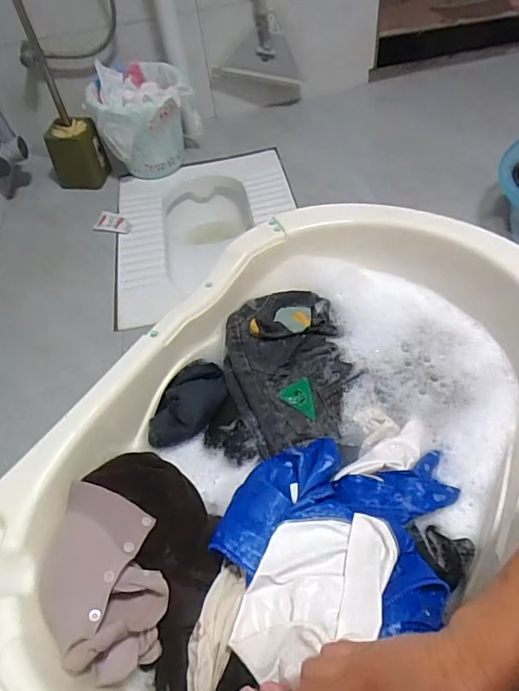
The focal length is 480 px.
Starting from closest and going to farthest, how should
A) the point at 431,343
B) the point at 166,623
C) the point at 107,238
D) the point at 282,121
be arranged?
the point at 166,623
the point at 431,343
the point at 107,238
the point at 282,121

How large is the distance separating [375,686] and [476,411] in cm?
40.4

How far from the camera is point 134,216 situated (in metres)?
1.21

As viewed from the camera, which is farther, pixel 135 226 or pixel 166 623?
pixel 135 226

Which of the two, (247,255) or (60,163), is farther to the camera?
(60,163)

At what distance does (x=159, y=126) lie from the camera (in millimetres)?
1190

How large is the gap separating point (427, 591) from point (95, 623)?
0.31 m

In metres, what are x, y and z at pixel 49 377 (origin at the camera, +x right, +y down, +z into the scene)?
(-0.397, 0.061, 0.904)

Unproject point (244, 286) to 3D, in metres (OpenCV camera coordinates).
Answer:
(-0.024, -0.093, 0.753)

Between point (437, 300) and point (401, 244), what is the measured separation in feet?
0.35

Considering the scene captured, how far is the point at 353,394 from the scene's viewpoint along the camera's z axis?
2.185 feet

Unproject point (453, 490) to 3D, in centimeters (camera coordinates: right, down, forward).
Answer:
(22.9, 17.1, 56.5)

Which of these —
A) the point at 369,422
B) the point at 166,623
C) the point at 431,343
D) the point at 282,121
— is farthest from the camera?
the point at 282,121

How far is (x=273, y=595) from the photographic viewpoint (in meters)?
0.45

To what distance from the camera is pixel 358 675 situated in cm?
32.3

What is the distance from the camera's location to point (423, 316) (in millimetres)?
733

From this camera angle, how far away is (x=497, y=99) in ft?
4.37

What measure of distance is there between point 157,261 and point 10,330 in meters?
0.34

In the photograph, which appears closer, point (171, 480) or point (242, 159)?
point (171, 480)

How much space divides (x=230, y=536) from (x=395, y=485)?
0.646 ft

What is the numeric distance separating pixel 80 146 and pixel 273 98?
591 millimetres

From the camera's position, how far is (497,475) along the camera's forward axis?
57.0 centimetres

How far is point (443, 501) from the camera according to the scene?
0.54 m
